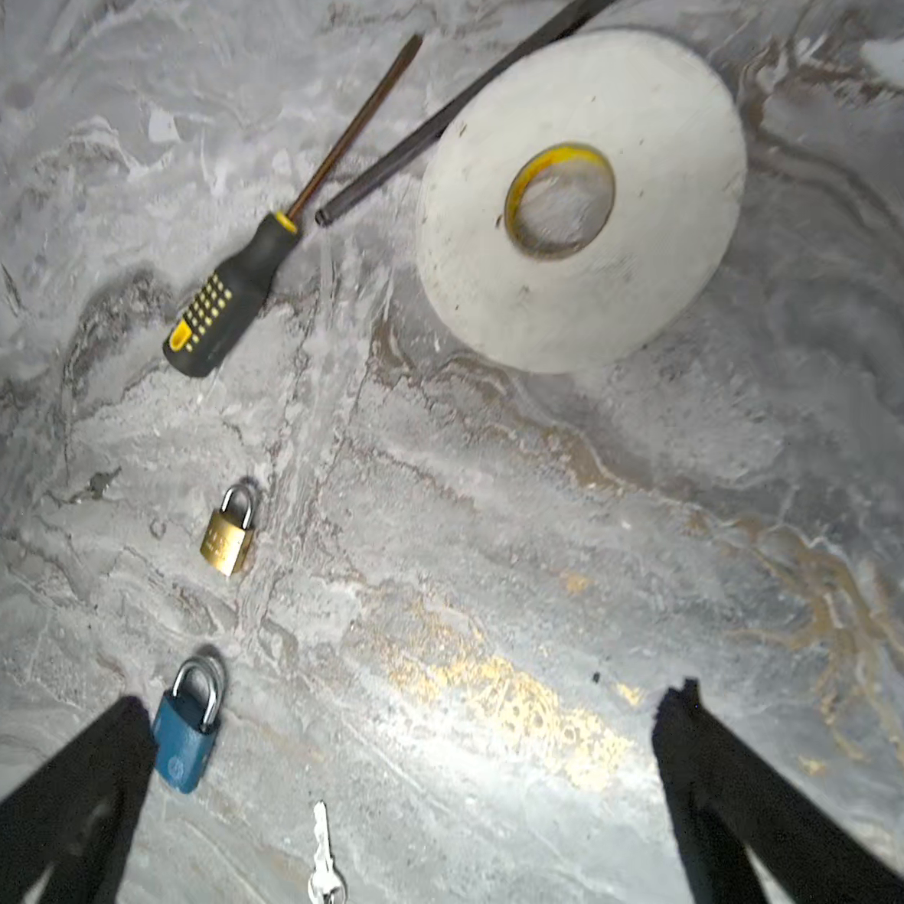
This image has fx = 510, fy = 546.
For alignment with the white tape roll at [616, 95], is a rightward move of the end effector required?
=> Yep
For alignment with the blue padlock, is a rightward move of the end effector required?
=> Nope
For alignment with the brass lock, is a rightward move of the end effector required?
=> Nope
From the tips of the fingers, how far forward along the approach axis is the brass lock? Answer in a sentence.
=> Only counting the approach direction, the brass lock is forward of the fingertip plane by 0.154 m.
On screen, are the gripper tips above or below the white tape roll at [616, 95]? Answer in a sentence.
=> In the photo, the gripper tips are below the white tape roll at [616, 95].
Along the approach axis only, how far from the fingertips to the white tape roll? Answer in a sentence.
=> Ignoring sideways offset, the white tape roll is ahead of the fingertips along the gripper's pointing direction by 0.155 m.
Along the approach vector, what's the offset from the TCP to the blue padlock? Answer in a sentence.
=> Depth-wise, along the approach, the blue padlock lies in front of the fingers by 0.115 m.
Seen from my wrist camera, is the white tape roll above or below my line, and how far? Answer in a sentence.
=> The TCP, moving up or down in the tool frame to center on the white tape roll, needs to go 0.106 m up.
